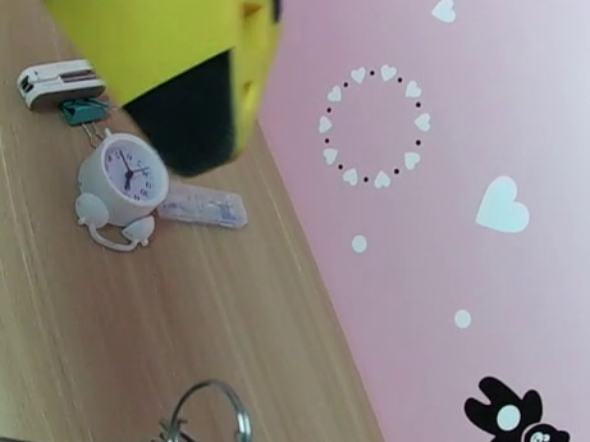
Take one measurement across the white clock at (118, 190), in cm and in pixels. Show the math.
Real size ≈ 8.6 cm
Opposite edges: (78, 174), (158, 206)
Size in pixels = √((158 − 78)² + (206 − 174)²) = 86 px
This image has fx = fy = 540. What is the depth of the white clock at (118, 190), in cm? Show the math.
Distance from the camera = focal length × real size / size in pixels = 540 × 8.6 / 86 = 54.0 cm
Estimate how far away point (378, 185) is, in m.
0.709
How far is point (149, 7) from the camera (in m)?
0.107
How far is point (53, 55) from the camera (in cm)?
56.3
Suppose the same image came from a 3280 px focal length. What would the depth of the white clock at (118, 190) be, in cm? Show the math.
Distance from the camera = focal length × real size / size in pixels = 3280 × 8.6 / 86 = 328.0 cm
